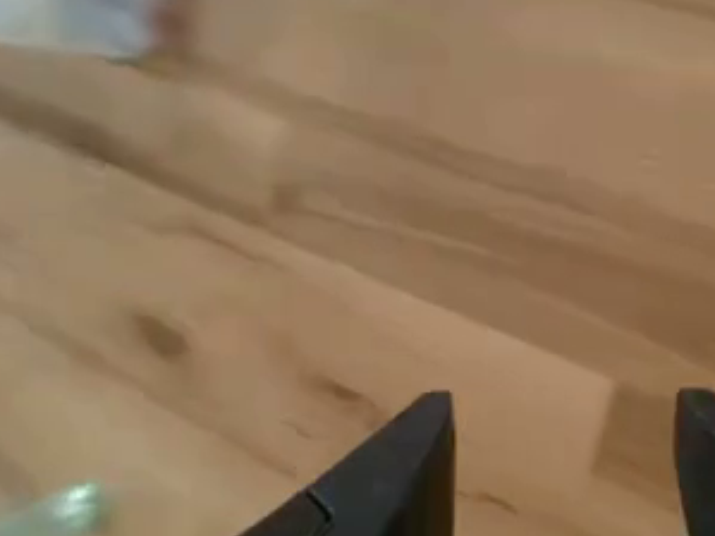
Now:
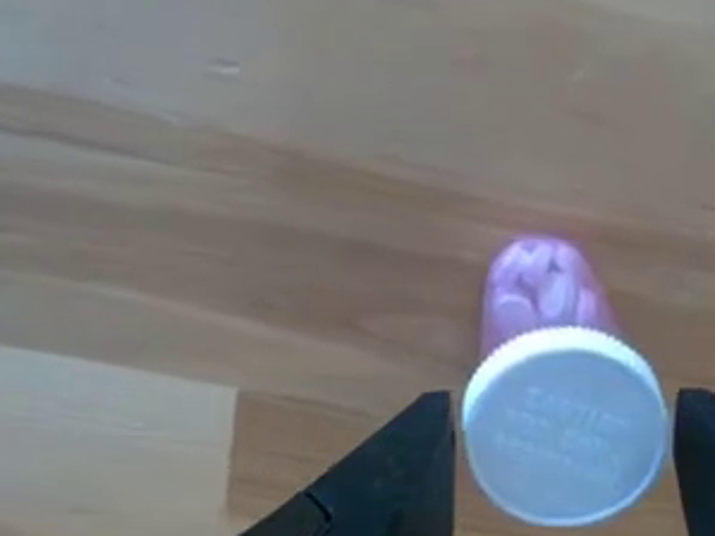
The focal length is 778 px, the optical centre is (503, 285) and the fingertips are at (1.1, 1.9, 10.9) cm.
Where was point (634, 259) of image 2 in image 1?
out of view
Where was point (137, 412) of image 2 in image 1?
[547, 385]
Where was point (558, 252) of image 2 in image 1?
out of view
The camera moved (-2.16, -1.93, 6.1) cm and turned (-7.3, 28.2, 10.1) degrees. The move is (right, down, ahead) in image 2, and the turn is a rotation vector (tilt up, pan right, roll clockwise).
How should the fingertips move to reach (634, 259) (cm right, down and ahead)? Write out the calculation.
In image 1: out of view, so can't triangulate
Depth ≈ 15.8 cm
Right of the camera = (x - centre x) × depth / focal length = (634 - 503) × 15.8 / 778 = 2.7 cm
Down from the camera = (y - centre y) × depth / focal length = (259 - 285) × 15.8 / 778 = -0.5 cm
From the fingertips = (right, down, depth) - fingertips = (2.7, -0.5, 15.8) - (1.1, 1.9, 10.9) = (1.6, -2.4, 4.9) cm
Between the fingers? no
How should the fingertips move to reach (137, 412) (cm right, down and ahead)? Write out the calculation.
In image 1: (547, 385)
Lens distortion: small
Without the rotation = (547, 385) rotated by (7.3, -28.2, -10.1) degrees = (154, 315)
Shift in y = 315 - 412 = -97 px
Pixels from centre = 315 - 285 = 30 px
Depth = (focal length × move down - pixels from centre × move ahead) / shift = (778 × (-1.93) - 30 × 6.1) / (-97) = (-1501.54 - 183) / (-97) = -1684.54 / (-97) = 17.4 cm
Right of the camera = (x - centre x) × depth / focal length = (137 - 503) × 17.4 / 778 = -8.2 cm
Down from the camera = (y - centre y) × depth / focal length = (412 - 285) × 17.4 / 778 = 2.8 cm
From the fingertips = (right, down, depth) - fingertips = (-8.2, 2.8, 17.4) - (1.1, 1.9, 10.9) = (-9.3, 0.9, 6.5) cm
Between the fingers? no
